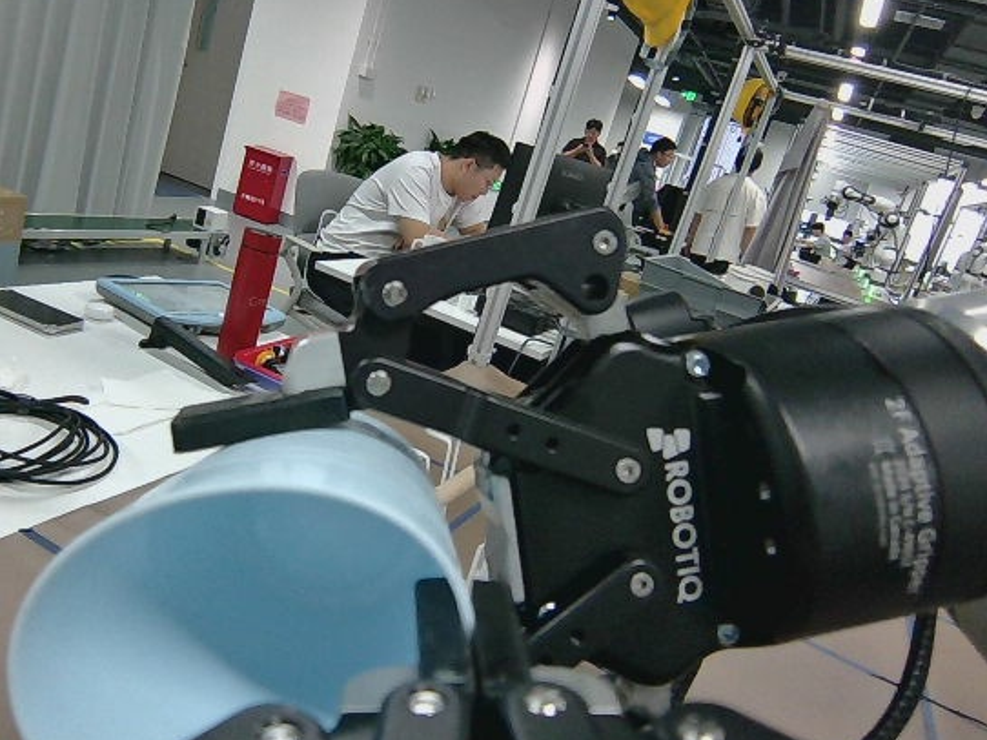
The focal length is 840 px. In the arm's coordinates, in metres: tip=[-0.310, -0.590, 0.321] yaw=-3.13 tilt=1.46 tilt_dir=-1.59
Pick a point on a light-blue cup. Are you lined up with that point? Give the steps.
Light-blue cup: pixel (254, 584)
Going straight down, the gripper lands: below the picture
Gap right in the picture ~ -0.045 m
Gap up in the picture ~ 0.030 m
Picture right, in the arm's axes = (cos(yaw), sin(yaw)) = (cos(-3.13), sin(-3.13)) = (-1.000, -0.012)
Picture up, in the arm's axes = (-sin(yaw), cos(yaw)) = (0.012, -1.000)
Move = gap right * picture right + gap up * picture up = -0.045 * (-1.000, -0.012) + 0.030 * (0.012, -1.000) = (0.045, -0.029) m
New position = tip + move = (-0.310, -0.590) + (0.045, -0.029) = (-0.265, -0.619) m
Distance to move = sqrt(0.045**2 + (-0.029)**2) = 0.054 m
Lined up (within 0.02 m)? 0.054 >= 0.02, so no
